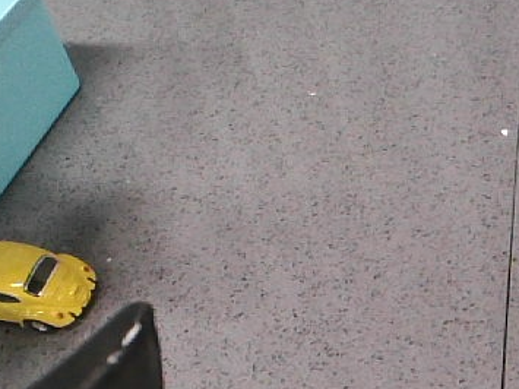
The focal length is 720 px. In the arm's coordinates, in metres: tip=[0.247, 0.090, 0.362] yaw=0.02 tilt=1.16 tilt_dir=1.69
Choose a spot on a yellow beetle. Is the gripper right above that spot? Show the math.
Yellow beetle: at (24, 284)
Going straight down, the gripper lands: below the picture
Offset right in the picture ~ -0.239 m
Offset up in the picture ~ 0.185 m
Picture right, in the arm's axes = (cos(yaw), sin(yaw)) = (cos(0.02), sin(0.02)) = (1.000, 0.020)
Picture up, in the arm's axes = (-sin(yaw), cos(yaw)) = (-0.020, 1.000)
Move = offset right * picture right + offset up * picture up = -0.239 * (1.000, 0.020) + 0.185 * (-0.020, 1.000) = (-0.243, 0.180) m
Goal = tip + move = (0.247, 0.090) + (-0.243, 0.180) = (0.004, 0.270) m
Distance to move = sqrt((-0.243)**2 + 0.180**2) = 0.302 m
Lined up (within 0.02 m)? 0.302 >= 0.02, so no
